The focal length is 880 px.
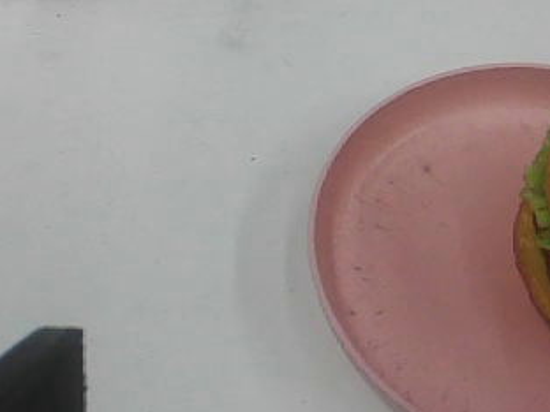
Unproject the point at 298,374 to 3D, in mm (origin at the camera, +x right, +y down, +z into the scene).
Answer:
(10, 72, 379)

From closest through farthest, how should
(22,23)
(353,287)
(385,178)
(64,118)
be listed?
1. (353,287)
2. (385,178)
3. (64,118)
4. (22,23)

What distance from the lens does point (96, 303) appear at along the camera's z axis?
0.405 m

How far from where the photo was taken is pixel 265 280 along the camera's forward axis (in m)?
0.407

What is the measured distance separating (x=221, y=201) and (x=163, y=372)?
0.091 meters

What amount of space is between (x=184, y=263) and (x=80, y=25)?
0.580 ft

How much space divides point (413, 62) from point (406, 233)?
12.3 cm

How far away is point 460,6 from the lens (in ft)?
1.678

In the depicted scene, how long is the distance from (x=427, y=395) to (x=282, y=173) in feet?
0.450

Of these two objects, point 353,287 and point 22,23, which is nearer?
point 353,287

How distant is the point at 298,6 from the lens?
1.692 ft

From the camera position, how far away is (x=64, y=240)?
1.397 feet

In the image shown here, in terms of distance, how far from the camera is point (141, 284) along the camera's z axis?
410mm

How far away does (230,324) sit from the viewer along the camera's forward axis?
39.5 centimetres

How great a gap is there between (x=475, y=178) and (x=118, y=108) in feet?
0.626

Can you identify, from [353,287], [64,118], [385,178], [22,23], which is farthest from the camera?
[22,23]

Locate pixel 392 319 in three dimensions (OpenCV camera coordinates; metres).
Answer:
(0.051, 0.049, 0.383)

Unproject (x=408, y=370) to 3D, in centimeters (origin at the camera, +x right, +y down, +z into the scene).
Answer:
(5.6, 6.9, 36.9)

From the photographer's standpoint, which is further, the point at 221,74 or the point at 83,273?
the point at 221,74

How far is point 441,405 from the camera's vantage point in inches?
14.18

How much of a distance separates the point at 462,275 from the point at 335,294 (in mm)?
59

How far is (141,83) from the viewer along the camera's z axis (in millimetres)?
483

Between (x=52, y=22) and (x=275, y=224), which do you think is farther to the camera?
(x=52, y=22)
